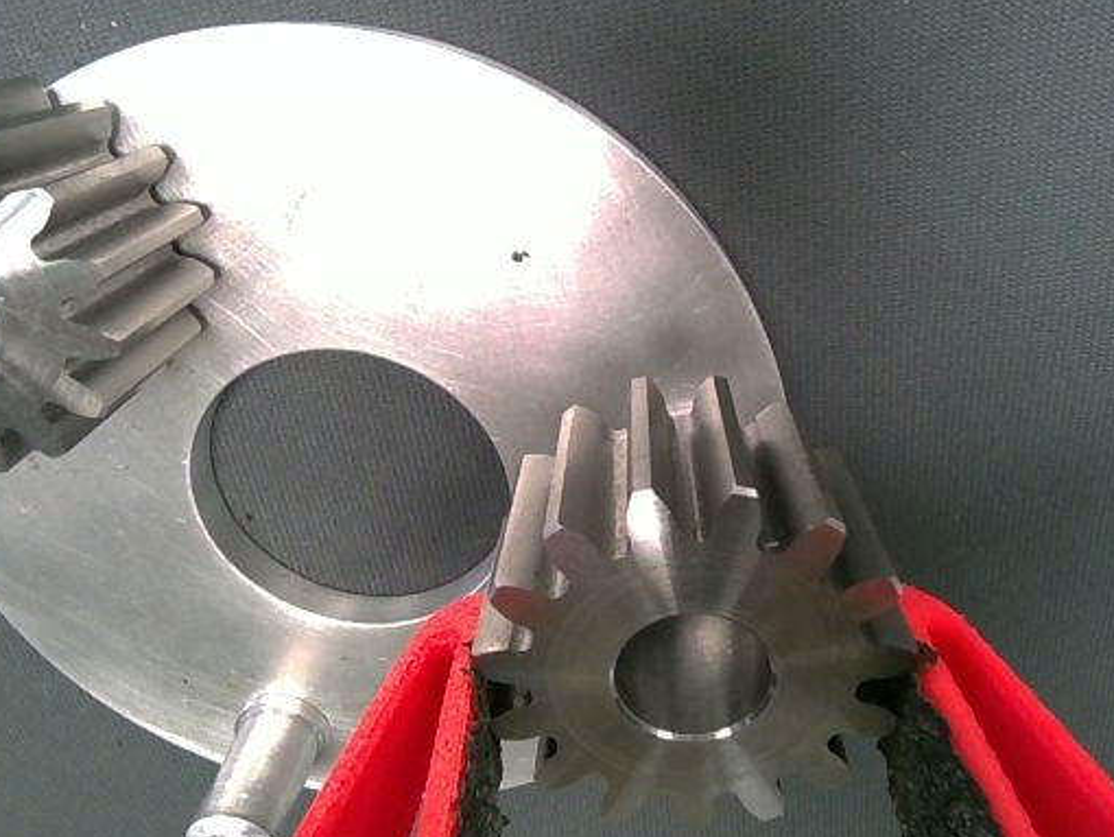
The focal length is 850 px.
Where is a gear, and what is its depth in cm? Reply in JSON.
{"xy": [49, 289], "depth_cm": 8.6}
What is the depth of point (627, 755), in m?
0.085
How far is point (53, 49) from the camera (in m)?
0.108
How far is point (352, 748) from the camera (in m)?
0.072
